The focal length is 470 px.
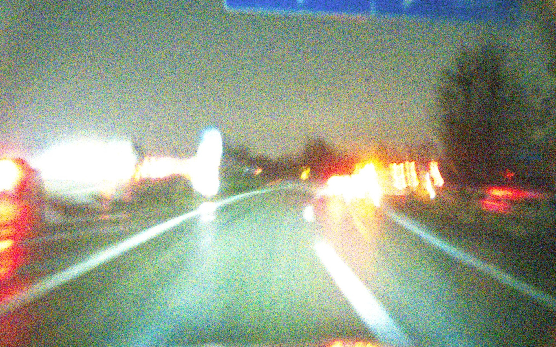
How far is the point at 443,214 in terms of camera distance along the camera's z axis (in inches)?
778

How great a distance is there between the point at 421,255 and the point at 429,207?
49.8 feet

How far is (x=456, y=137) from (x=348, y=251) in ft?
106

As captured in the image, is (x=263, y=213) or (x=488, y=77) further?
(x=488, y=77)

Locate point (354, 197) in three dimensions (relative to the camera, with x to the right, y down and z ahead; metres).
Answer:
(3.75, 1.34, 24.49)

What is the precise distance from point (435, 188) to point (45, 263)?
2419 centimetres

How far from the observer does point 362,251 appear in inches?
375

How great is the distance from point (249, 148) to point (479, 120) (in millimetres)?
16508

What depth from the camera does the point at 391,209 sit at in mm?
21474

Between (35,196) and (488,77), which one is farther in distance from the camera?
(488,77)

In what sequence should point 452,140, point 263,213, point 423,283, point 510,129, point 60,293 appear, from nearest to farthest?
point 60,293
point 423,283
point 263,213
point 510,129
point 452,140

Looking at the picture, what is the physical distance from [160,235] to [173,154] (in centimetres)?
1725

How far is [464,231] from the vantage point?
44.0 ft

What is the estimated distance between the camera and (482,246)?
35.0 ft

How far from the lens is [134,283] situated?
6.30 metres

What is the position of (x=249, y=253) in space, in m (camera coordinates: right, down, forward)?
(-0.64, 1.52, 8.97)

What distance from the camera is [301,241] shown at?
10553 mm

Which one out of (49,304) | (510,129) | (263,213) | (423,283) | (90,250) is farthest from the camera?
(510,129)

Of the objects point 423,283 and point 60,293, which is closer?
point 60,293

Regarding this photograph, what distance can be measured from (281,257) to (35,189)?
488 inches

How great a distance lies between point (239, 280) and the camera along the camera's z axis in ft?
22.1

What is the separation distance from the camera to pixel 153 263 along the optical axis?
7.69m

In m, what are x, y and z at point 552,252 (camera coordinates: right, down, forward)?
(6.09, 1.76, 10.53)
